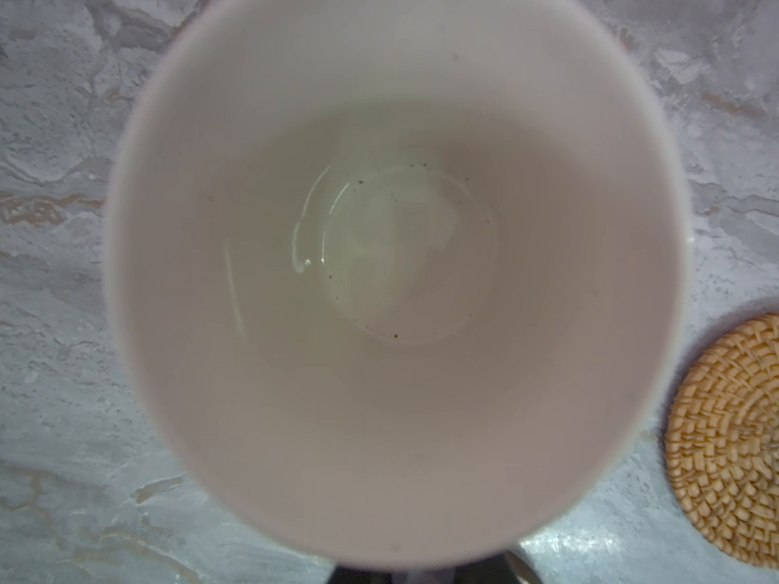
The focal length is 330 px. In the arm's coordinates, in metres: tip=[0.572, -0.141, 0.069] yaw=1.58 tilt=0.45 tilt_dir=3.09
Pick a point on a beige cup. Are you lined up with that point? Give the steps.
Beige cup: pixel (397, 262)
Where the gripper would land: (421, 406)
Offset right in the picture ~ -0.009 m
Offset up in the picture ~ 0.059 m
Picture right, in the arm's axes = (cos(yaw), sin(yaw)) = (cos(1.58), sin(1.58)) = (-0.009, 1.000)
Picture up, in the arm's axes = (-sin(yaw), cos(yaw)) = (-1.000, -0.009)
Move = offset right * picture right + offset up * picture up = -0.009 * (-0.009, 1.000) + 0.059 * (-1.000, -0.009) = (-0.059, -0.010) m
Goal = tip + move = (0.572, -0.141) + (-0.059, -0.010) = (0.513, -0.151) m
Length of the move = sqrt((-0.059)**2 + (-0.010)**2) = 0.060 m
Lined up (within 0.02 m)? 0.060 >= 0.02, so no
